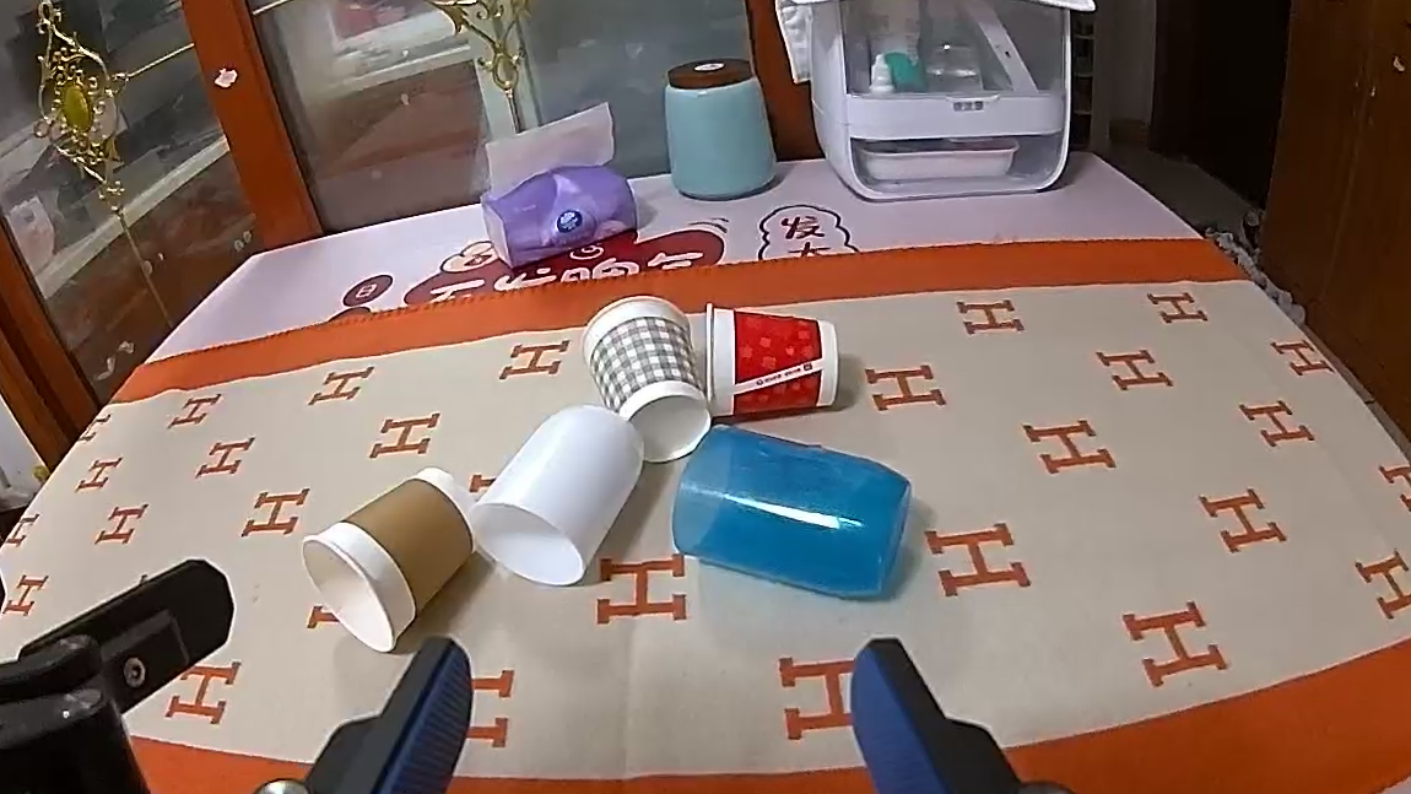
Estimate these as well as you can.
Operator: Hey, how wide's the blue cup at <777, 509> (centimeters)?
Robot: 6.5 cm.
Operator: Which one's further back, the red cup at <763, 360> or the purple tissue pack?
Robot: The purple tissue pack.
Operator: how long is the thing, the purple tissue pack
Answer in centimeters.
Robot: 14.5 cm.
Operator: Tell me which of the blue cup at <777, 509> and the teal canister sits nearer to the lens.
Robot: The blue cup.
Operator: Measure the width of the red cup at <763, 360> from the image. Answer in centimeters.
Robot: 7.8 cm.
